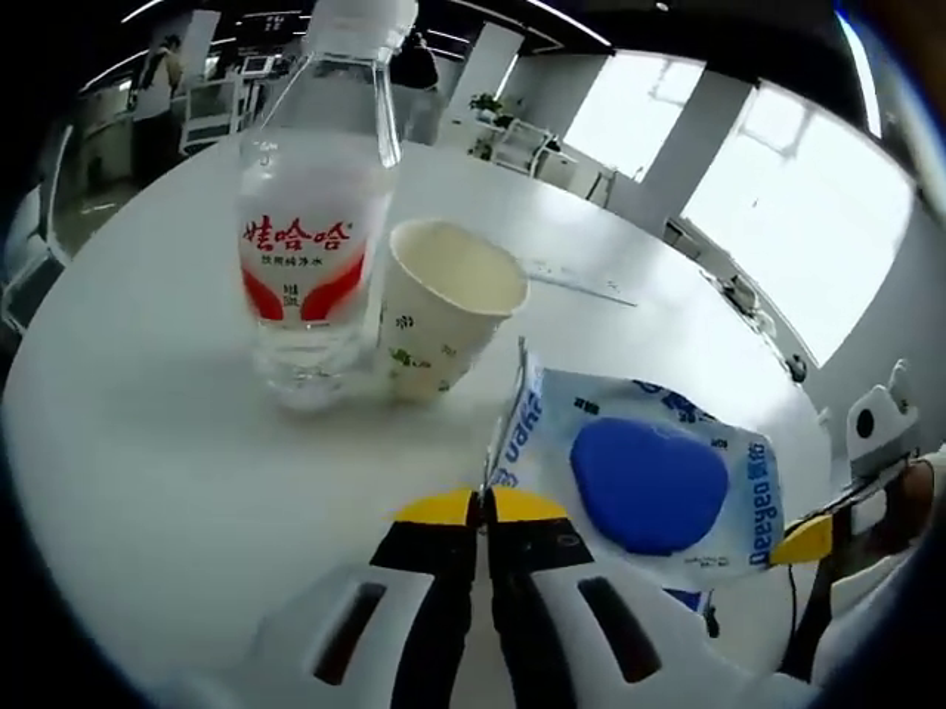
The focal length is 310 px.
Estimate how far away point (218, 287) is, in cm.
16.3
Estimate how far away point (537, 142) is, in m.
2.566
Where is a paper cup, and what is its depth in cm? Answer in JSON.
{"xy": [441, 306], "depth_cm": 11.4}
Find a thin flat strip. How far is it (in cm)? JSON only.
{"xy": [583, 281], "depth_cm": 38.4}
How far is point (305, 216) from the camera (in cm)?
7.2
